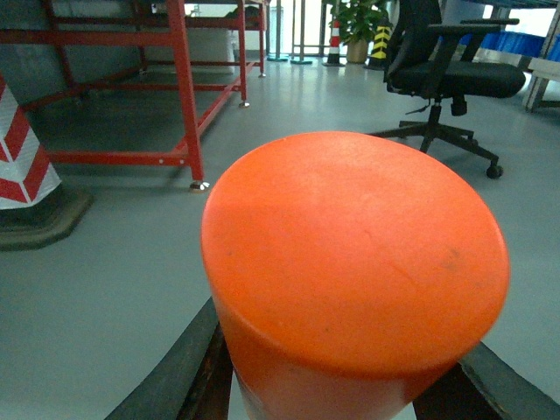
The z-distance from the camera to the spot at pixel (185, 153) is 53.7 inches.
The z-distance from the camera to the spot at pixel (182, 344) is 2.9 inches.
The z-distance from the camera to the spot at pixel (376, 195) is 2.5 inches.
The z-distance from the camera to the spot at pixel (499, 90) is 51.8 inches.
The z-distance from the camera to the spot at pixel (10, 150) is 38.3 inches.
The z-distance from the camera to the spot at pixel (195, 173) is 53.7 inches.
